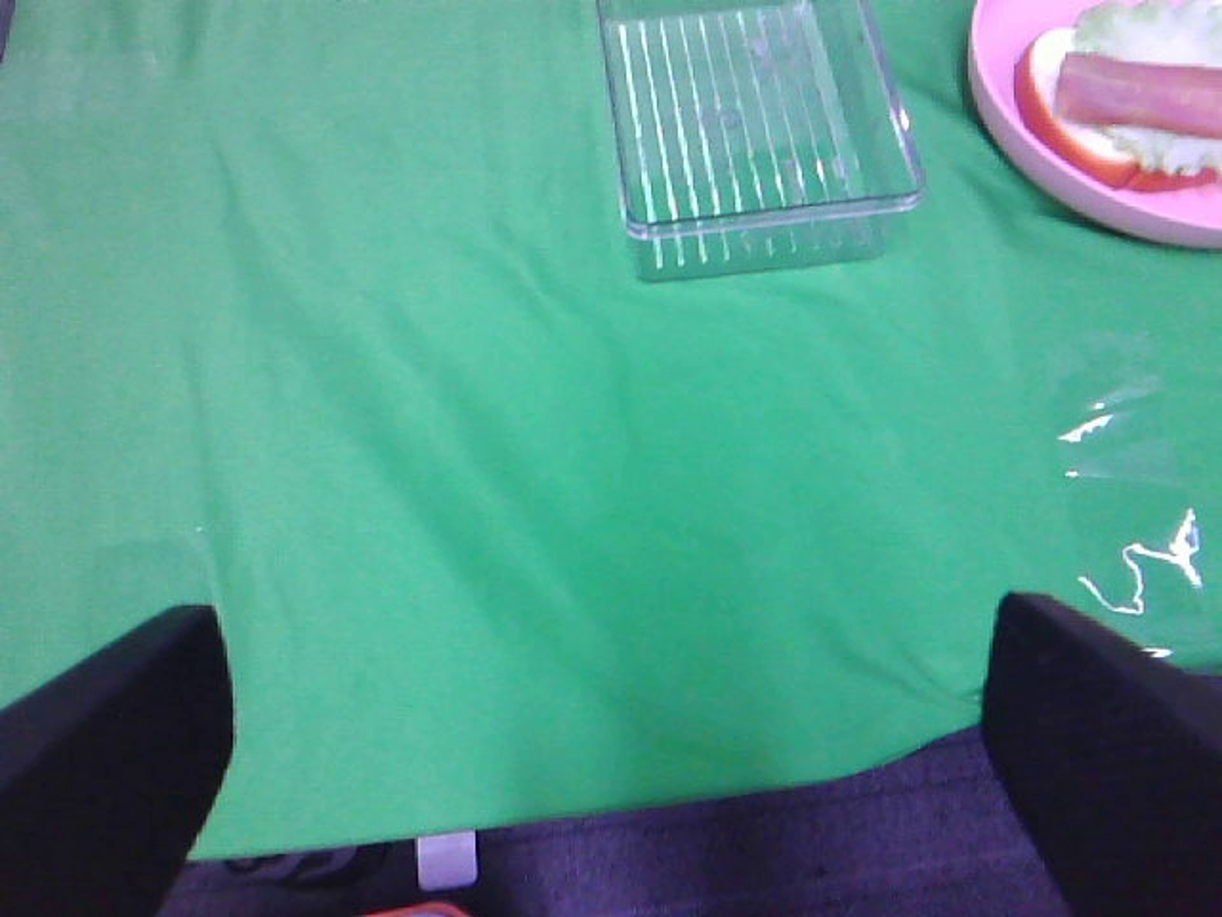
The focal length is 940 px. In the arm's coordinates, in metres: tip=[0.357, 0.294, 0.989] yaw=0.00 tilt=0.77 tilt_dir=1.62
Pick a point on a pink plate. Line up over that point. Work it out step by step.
Pink plate: pixel (1180, 218)
Going straight down, the gripper lands at: (618, 769)
Offset right in the image ~ 0.250 m
Offset up in the image ~ 0.234 m
Image right, in the arm's axes = (cos(yaw), sin(yaw)) = (cos(0.00), sin(0.00)) = (1.000, 0.000)
Image up, in the arm's axes = (-sin(yaw), cos(yaw)) = (0.000, 1.000)
Move = offset right * image right + offset up * image up = 0.250 * (1.000, 0.000) + 0.234 * (0.000, 1.000) = (0.250, 0.234) m
Target = tip + move = (0.357, 0.294) + (0.250, 0.234) = (0.607, 0.528) m
Length of the move = sqrt(0.250**2 + 0.234**2) = 0.342 m
Lined up before the move (within 0.02 m)? 0.342 >= 0.02, so no
